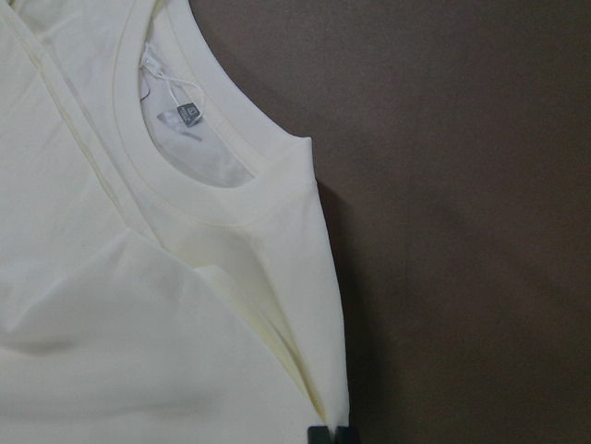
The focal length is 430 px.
How much distance lies between pixel column 452, row 418 and pixel column 199, row 244, point to point?
a) 99 millimeters
b) 159 millimeters
c) 254 millimeters
Answer:
b) 159 millimeters
How much distance lies between pixel column 578, row 137 and pixel column 500, row 161, point to point?
a) 34 millimeters
b) 64 millimeters
Answer:
a) 34 millimeters
How much distance lies between pixel column 513, row 399 and pixel column 261, row 204, point to point?
a) 92 millimeters
b) 153 millimeters
Answer:
b) 153 millimeters
